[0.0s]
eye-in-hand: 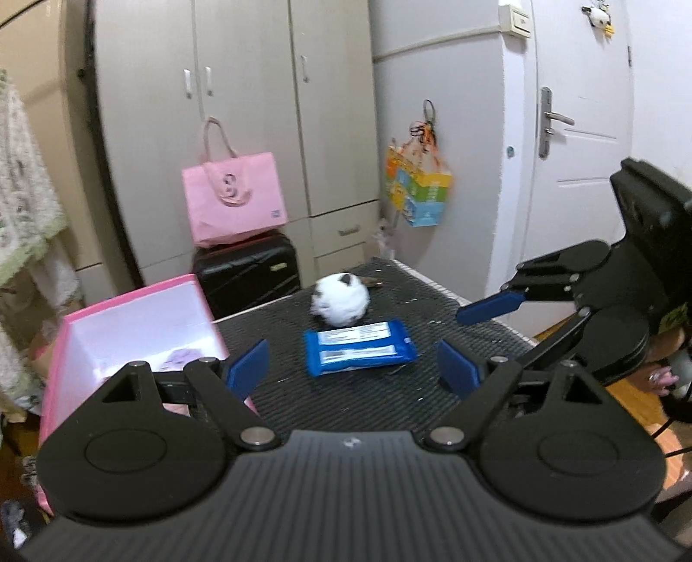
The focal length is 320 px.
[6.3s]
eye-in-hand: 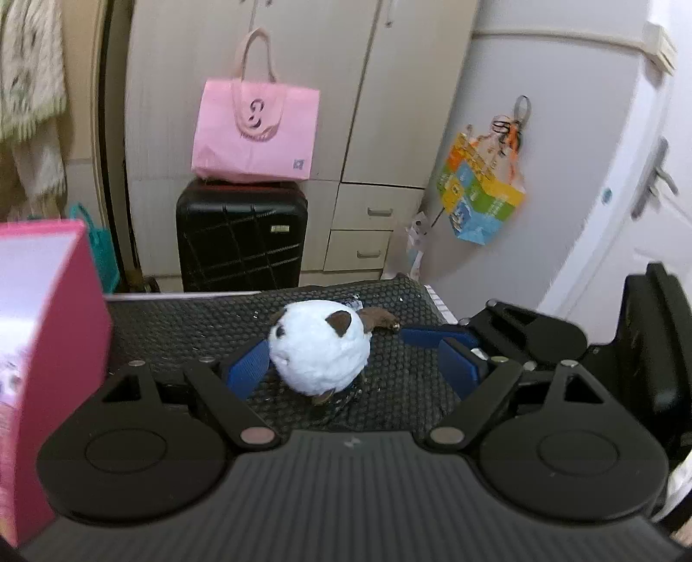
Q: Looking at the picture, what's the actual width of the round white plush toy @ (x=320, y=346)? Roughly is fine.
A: about 7 centimetres
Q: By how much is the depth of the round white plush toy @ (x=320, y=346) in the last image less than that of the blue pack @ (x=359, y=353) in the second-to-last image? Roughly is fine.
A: 17 centimetres
